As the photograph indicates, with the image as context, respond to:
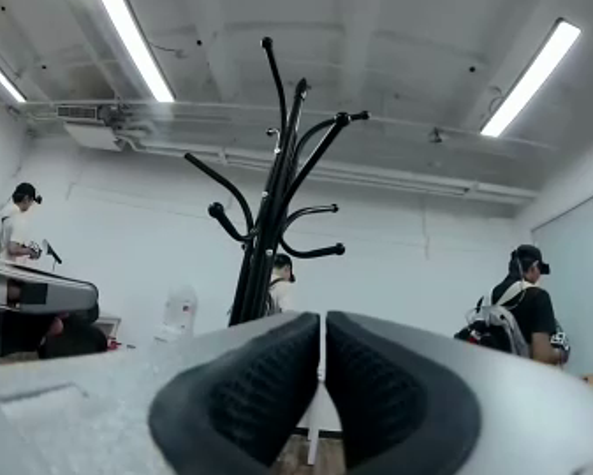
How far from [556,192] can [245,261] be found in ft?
11.725

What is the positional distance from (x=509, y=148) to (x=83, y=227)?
5911 millimetres

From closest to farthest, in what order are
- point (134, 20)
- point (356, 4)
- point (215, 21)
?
1. point (134, 20)
2. point (356, 4)
3. point (215, 21)

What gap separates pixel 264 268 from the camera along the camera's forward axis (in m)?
0.455

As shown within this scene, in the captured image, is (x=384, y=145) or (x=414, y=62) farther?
(x=384, y=145)

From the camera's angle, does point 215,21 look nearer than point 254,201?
Yes

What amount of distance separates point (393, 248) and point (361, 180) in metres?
0.909

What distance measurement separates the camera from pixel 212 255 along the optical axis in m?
3.155

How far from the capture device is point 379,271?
9.832 feet

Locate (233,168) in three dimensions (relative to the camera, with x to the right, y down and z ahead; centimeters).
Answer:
(-86.6, -91.2, 346.6)

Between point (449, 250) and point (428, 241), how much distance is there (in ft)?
0.962

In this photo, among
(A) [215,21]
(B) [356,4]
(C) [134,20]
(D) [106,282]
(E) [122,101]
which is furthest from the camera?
(D) [106,282]

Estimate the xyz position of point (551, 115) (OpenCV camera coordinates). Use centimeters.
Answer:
(292.5, -125.6, 201.8)

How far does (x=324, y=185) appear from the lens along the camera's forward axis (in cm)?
334.2

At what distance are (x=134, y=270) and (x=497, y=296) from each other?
3613 mm

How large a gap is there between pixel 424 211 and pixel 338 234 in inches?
45.82

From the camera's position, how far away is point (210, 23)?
2188mm

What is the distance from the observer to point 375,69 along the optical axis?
8.349 ft

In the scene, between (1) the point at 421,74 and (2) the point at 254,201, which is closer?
(1) the point at 421,74

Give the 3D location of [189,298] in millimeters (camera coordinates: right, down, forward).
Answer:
(-1190, 698, 2949)

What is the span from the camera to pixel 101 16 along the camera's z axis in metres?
1.958

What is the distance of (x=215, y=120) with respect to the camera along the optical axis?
3166 millimetres

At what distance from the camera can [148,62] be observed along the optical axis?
1.793 meters
